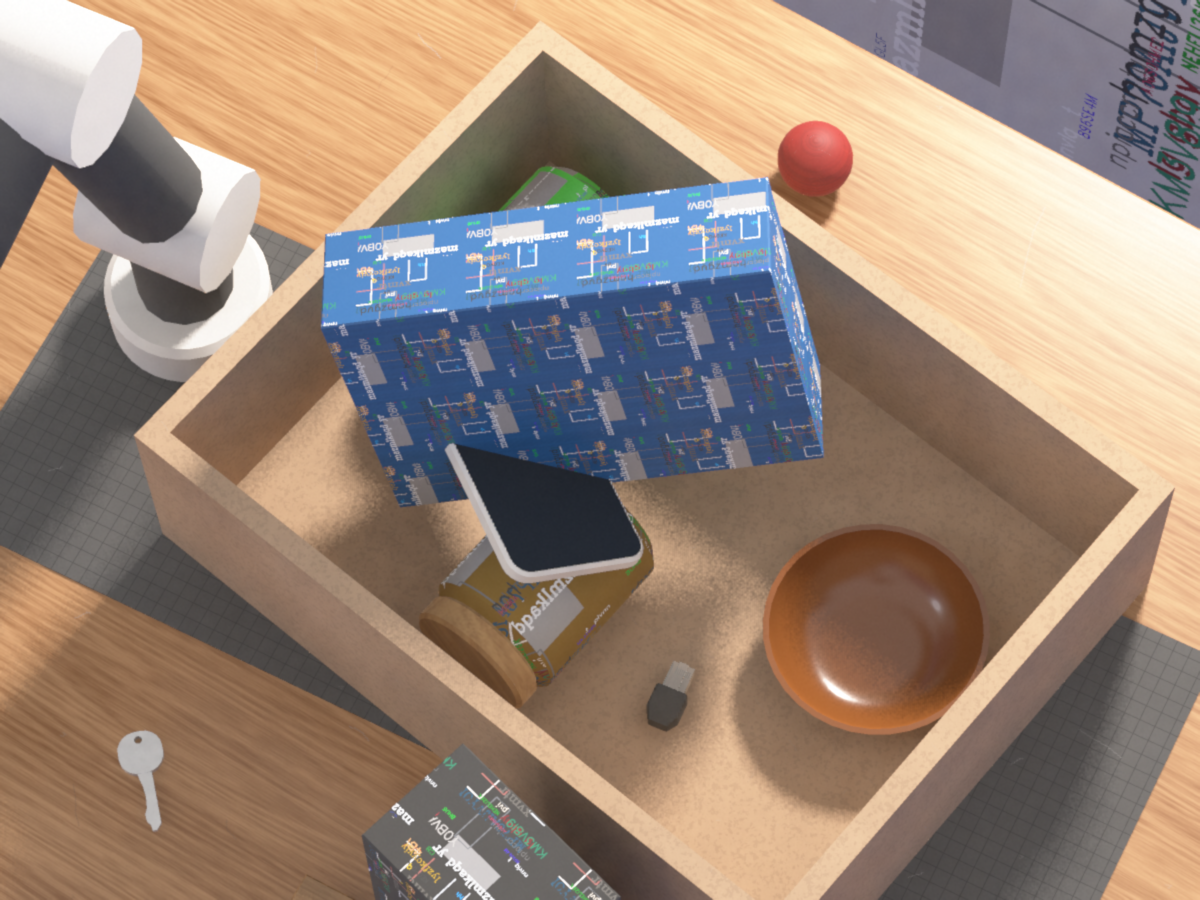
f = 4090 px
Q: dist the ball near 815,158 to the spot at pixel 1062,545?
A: around 0.24 m
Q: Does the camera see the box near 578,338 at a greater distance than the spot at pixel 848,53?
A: no
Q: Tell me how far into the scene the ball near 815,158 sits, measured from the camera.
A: around 2.12 m
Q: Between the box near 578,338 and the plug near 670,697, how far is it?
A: around 0.22 m
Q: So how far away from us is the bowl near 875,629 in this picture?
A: around 2.05 m
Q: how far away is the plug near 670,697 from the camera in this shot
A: around 2.02 m
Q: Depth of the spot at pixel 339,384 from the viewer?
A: around 2.11 m
